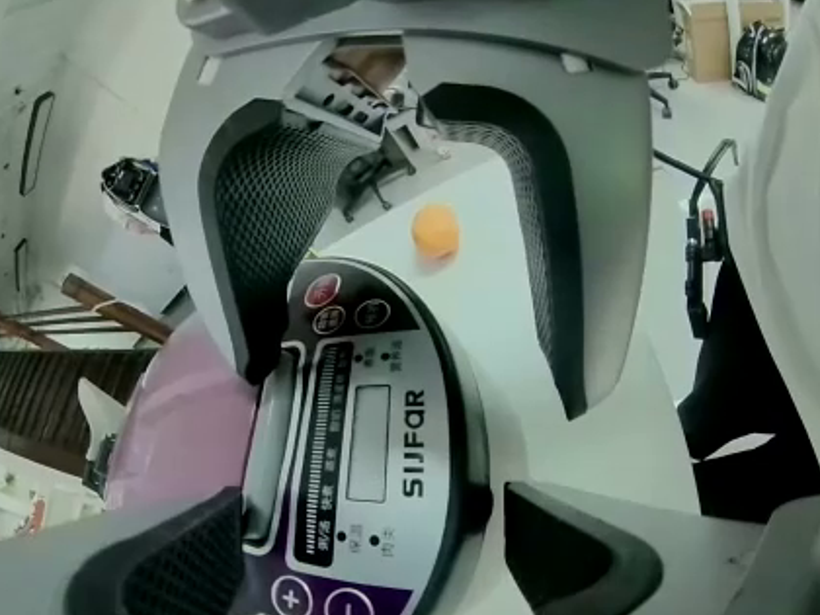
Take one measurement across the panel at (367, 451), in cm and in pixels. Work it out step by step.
Actual span ≈ 3.9 cm
Edge pixels: (365, 500), (371, 385)
Span in the image = √((371 - 365)² + (500 - 385)²) = 115 px
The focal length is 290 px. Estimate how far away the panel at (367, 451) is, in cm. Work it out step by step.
Distance from the camera = focal length · actual span / span in the image = 290 · 3.9 / 115 = 9.8 cm
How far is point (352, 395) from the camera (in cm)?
10.6
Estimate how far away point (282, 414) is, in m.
0.111
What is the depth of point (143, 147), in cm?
201.4
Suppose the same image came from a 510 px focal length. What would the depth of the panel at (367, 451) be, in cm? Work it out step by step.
Distance from the camera = focal length · actual span / span in the image = 510 · 3.9 / 115 = 17.3 cm
